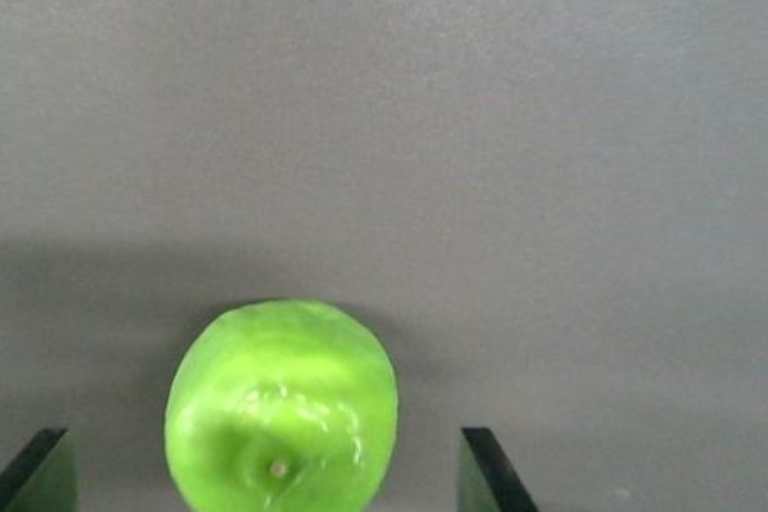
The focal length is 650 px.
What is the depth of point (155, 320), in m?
0.249
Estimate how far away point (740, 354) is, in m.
0.249
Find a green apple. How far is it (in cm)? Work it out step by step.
Location: (282, 403)
Edges: (165, 423), (396, 423)
Size in pixels = 396 - 165 = 231 px
Real size ≈ 6.9 cm
Distance from the camera = focal length · real size / size in pixels = 650 · 6.9 / 231 = 19.4 cm
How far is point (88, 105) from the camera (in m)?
0.238
